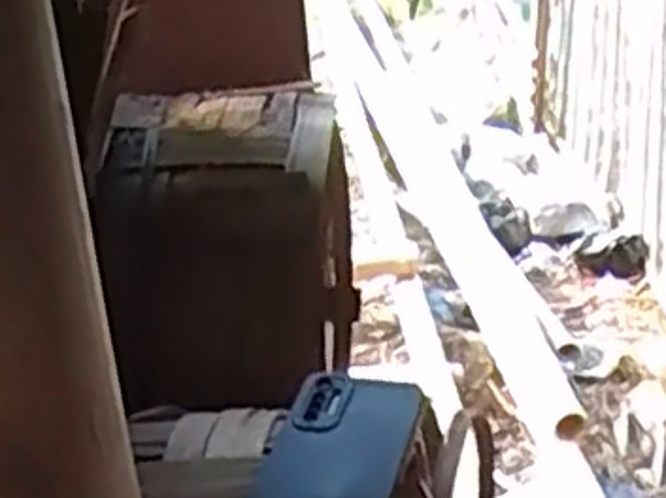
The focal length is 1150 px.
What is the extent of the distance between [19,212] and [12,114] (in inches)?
1.07

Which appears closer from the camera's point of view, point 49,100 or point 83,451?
point 49,100

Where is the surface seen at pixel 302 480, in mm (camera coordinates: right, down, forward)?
(-17, 129, 642)

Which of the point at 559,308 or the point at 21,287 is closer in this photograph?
the point at 21,287

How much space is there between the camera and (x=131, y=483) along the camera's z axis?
1.175 ft

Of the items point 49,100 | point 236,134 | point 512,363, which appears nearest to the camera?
point 49,100

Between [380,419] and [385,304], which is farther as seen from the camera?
[385,304]

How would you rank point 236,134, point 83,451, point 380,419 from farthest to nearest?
1. point 236,134
2. point 380,419
3. point 83,451

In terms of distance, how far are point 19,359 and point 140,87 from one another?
81.8 centimetres

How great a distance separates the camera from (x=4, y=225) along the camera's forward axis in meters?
0.302

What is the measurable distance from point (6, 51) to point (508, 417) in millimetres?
2178

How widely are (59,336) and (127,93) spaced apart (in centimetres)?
79.6

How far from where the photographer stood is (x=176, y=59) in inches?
43.25

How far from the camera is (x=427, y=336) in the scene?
8.937ft

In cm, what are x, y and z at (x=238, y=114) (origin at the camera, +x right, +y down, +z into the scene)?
(-8.1, -11.6, 98.6)

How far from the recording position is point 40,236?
0.997ft

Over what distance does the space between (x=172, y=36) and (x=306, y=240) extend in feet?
0.932

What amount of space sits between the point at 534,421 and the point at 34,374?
2.129 metres

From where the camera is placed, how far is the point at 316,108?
1026 mm

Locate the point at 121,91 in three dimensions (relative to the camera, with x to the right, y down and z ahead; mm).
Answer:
(-201, -150, 1085)

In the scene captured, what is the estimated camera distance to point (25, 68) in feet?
0.945

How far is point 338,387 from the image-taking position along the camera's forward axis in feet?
2.334

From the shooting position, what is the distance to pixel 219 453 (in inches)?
27.48
